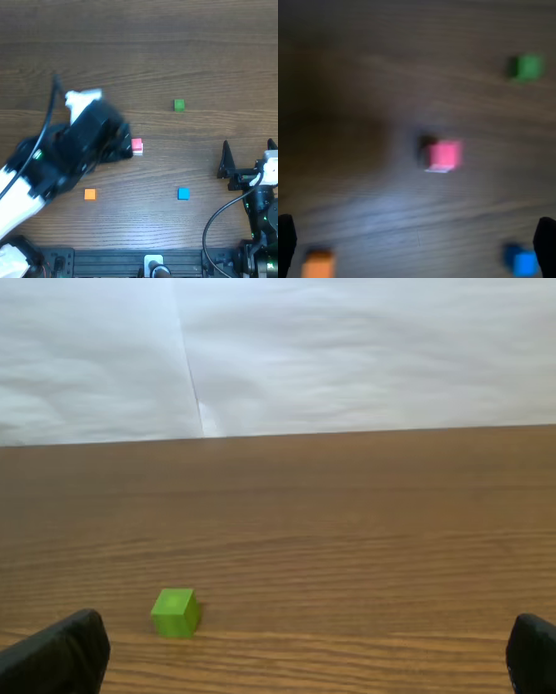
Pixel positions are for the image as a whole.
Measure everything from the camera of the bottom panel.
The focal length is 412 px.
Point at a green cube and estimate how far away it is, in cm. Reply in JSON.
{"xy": [175, 611], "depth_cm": 30.8}
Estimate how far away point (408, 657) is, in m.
0.29
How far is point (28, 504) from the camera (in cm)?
51.5
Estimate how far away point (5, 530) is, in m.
0.47
